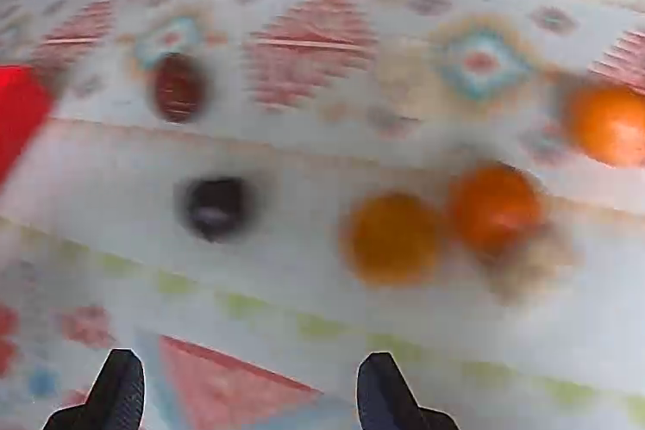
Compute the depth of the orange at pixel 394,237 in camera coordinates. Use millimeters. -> Looks like 164 millimetres.
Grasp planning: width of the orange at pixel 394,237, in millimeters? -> The orange at pixel 394,237: about 32 millimetres.
